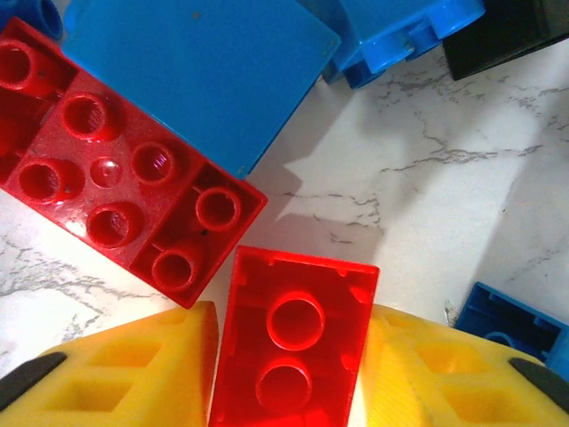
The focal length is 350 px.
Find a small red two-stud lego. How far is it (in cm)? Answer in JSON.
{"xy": [295, 356], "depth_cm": 8.0}
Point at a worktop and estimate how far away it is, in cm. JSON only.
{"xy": [427, 205], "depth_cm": 9.9}
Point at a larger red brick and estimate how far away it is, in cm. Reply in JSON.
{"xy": [116, 169], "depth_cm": 7.3}
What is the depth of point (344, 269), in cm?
7.8
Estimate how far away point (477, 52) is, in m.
0.082
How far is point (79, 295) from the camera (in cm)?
9.5
